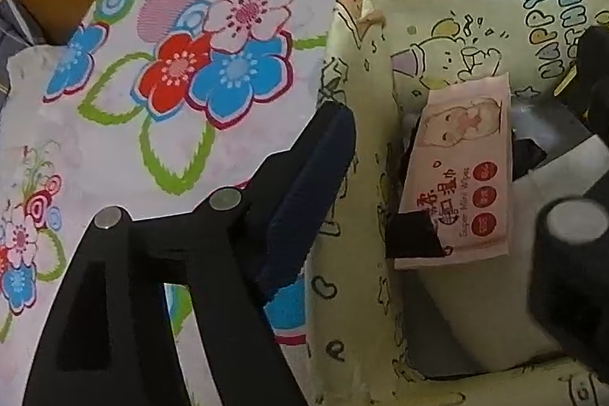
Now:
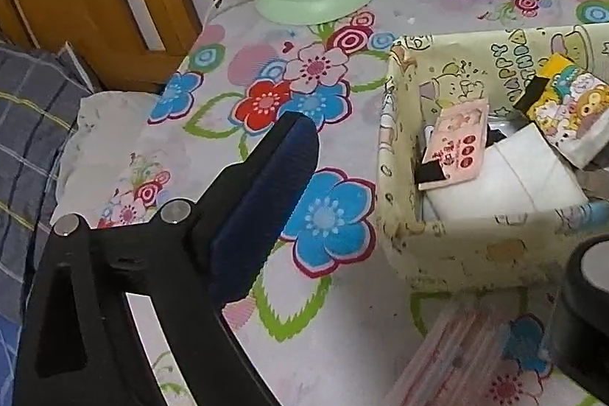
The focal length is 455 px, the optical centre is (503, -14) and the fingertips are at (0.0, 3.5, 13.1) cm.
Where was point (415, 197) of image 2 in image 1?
[389, 280]
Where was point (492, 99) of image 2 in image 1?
[515, 76]
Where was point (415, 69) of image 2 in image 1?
[383, 31]
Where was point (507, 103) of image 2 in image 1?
[538, 82]
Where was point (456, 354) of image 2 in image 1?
out of view
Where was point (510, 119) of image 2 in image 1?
[546, 114]
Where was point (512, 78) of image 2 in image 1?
[551, 43]
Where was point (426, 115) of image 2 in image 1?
[403, 100]
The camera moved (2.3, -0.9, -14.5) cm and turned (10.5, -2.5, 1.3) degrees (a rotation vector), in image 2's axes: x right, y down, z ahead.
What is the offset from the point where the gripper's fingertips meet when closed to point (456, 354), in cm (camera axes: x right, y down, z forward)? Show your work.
Match in image 1: out of view, so can't triangulate
Estimated depth: about 18.8 cm
Right of the camera: about -2.6 cm
Down from the camera: about 20.2 cm
Offset = (right, down, depth) - fingertips = (-2.6, 20.2, 18.8) - (0.0, 3.5, 13.1) = (-2.6, 16.7, 5.7) cm
Between the fingers? no
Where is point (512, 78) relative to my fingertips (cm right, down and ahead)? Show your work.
Match in image 1: (551, 43)
Lens distortion: small
With the camera's turn undone = (551, 43) rotated by (-10.5, 2.5, -1.3) degrees = (576, 130)
Shift in x = 576 - 512 = 64 px
Pixels from centre = 576 - 503 = 73 px
Depth = (focal length * move right - pixels from centre * move ahead) / shift = (455 * 2.3 - 73 * (-14.5)) / 64 = (1046.5 - (-1058.5)) / 64 = 2105 / 64 = 32.9 cm
Right of the camera = (x - centre x) * depth / focal length = (512 - 503) * 32.9 / 455 = 0.7 cm
Down from the camera = (y - centre y) * depth / focal length = (78 - (-14)) * 32.9 / 455 = 6.7 cm
Offset = (right, down, depth) - fingertips = (0.7, 6.7, 32.9) - (0.0, 3.5, 13.1) = (0.7, 3.2, 19.8) cm
Between the fingers? no
